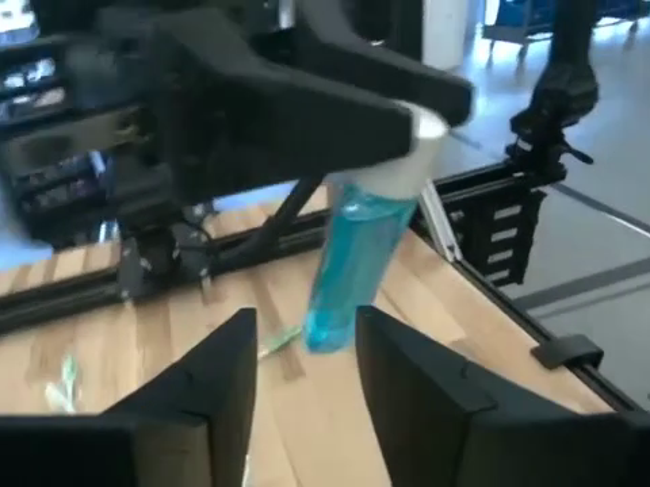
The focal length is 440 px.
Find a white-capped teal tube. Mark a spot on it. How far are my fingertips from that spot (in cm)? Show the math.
Where the fingertips would meet: pixel (311, 324), depth ≈ 11.0 cm
White-capped teal tube: pixel (381, 188), depth ≈ 12.1 cm
Forward = object depth - fingertip depth = 12.1 - 11.0 = 1.1 cm
Right of the fingertips ≈ 2.0 cm
Down from the fingertips ≈ -3.5 cm
Total distance = √(forward² + right² + down²) = √(1.1² + 2.0² + (-3.5)²) = 4.2 cm
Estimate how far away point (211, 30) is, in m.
0.13
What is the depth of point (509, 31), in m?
3.82
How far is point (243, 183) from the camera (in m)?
0.14
